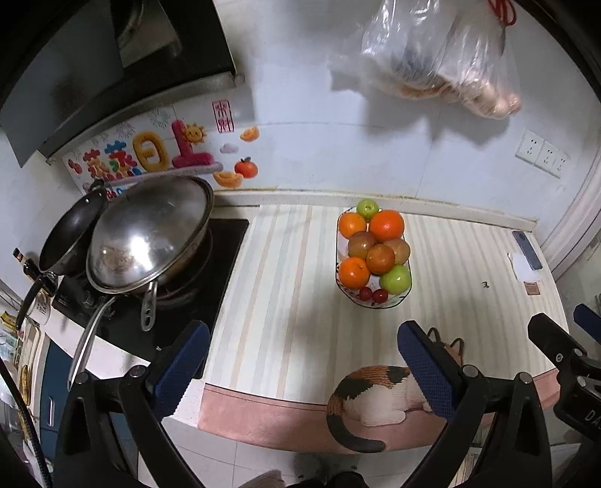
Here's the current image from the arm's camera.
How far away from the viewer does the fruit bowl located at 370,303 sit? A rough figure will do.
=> Approximately 41 centimeters.
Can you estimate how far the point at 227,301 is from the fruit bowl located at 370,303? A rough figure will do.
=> Approximately 28 centimeters.
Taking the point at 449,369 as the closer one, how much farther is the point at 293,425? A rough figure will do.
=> Approximately 24 centimeters.
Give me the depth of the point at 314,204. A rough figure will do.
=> Approximately 60 centimeters.
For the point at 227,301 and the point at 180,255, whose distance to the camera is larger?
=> The point at 227,301.
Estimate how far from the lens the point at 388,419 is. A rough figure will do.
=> Approximately 30 centimeters.
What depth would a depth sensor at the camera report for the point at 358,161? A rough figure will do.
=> Approximately 49 centimeters.
